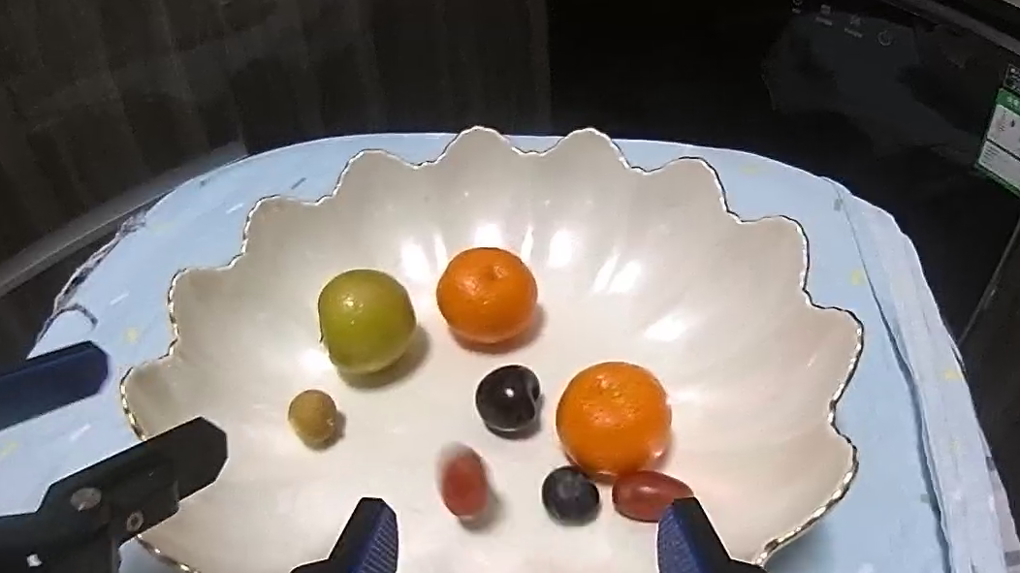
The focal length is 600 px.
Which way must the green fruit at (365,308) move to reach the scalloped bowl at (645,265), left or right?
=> right
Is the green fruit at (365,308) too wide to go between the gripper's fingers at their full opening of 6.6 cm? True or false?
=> false
